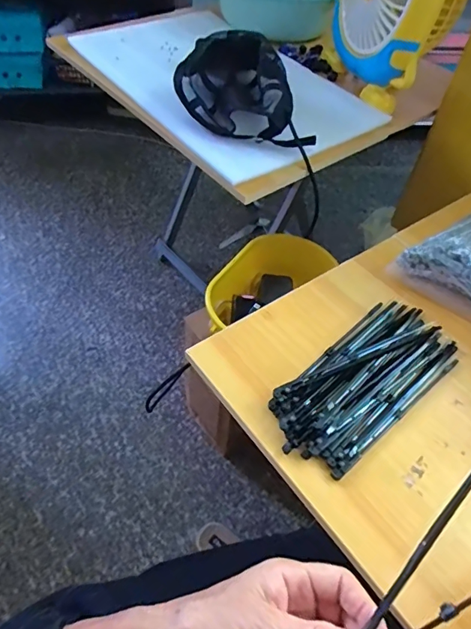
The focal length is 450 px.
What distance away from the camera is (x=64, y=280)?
45.37 inches

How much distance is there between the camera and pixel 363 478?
1.150 ft

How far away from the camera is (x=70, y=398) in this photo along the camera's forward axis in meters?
0.940

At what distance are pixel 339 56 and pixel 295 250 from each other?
1.169 ft

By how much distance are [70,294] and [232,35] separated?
0.717 metres

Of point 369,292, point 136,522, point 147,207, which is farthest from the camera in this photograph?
point 147,207

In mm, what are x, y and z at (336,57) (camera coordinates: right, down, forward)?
(181, -463, 810)

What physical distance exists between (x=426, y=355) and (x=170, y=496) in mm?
597

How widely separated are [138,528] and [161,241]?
0.707 m

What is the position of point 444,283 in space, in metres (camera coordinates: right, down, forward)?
(0.221, -0.032, 0.477)

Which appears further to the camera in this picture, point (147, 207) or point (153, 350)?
point (147, 207)

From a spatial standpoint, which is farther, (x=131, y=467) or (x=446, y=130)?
(x=131, y=467)

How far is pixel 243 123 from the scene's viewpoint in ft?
2.083

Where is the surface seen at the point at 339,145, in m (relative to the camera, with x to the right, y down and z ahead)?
(0.155, -0.252, 0.668)

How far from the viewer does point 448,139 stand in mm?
749

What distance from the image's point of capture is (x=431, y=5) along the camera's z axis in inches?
24.55

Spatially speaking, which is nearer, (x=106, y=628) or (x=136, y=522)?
(x=106, y=628)

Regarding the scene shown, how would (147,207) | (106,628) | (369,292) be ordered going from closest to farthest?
(106,628) → (369,292) → (147,207)

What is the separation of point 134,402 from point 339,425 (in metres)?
0.666

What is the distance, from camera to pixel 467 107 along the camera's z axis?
708 mm

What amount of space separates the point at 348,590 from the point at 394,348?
0.217 metres

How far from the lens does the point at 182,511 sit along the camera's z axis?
828 millimetres

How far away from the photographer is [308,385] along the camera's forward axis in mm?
385
